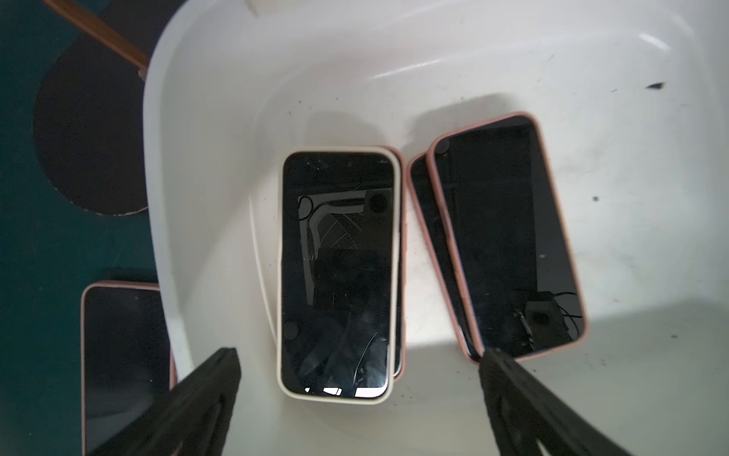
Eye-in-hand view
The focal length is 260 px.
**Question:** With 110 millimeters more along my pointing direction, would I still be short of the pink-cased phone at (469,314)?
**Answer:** no

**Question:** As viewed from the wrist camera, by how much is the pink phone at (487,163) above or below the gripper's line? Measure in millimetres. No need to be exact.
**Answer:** up: 45

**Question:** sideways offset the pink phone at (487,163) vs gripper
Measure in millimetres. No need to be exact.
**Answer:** right: 80

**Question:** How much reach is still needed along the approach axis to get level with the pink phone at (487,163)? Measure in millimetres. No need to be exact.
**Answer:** 96

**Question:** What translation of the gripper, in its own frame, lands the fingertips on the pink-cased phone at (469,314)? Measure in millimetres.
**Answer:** right: 71, down: 39 and forward: 61

